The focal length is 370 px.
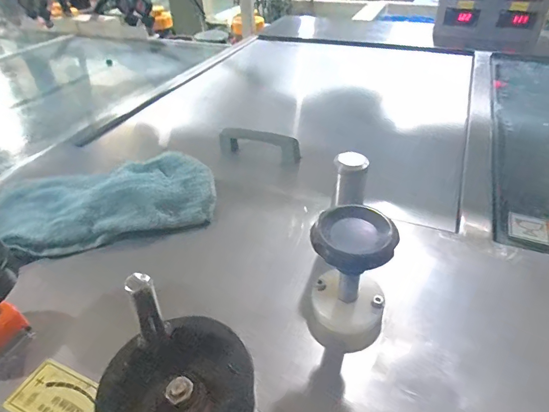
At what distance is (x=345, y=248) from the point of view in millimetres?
318

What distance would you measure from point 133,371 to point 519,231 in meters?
0.468

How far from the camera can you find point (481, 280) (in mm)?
440

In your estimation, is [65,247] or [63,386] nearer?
[63,386]

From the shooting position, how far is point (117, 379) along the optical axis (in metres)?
0.243

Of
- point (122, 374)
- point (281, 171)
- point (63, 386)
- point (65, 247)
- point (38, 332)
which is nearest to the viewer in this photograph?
point (122, 374)

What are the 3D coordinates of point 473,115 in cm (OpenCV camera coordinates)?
(38.1, -17.2, 71.4)

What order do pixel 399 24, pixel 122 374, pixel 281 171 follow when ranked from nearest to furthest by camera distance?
pixel 122 374 → pixel 281 171 → pixel 399 24

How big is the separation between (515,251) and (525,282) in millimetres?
37

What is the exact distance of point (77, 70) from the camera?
65.32 inches

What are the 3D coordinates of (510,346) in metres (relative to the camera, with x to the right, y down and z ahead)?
(0.261, 0.155, 0.413)

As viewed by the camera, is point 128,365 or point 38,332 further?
point 38,332

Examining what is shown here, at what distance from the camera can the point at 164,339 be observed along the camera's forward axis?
263 mm

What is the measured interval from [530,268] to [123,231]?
487 mm

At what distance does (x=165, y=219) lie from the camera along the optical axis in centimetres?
48.5

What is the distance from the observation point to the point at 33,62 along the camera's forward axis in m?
1.586

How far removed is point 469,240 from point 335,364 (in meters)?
0.245

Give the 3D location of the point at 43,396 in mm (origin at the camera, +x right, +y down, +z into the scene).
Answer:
(-202, 167, 328)

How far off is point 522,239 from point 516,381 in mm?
165

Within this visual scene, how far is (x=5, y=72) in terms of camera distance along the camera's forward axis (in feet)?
5.231

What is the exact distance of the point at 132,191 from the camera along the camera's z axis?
1.629 feet

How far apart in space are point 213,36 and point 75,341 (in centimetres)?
133.3

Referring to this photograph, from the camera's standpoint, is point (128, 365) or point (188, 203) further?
point (188, 203)
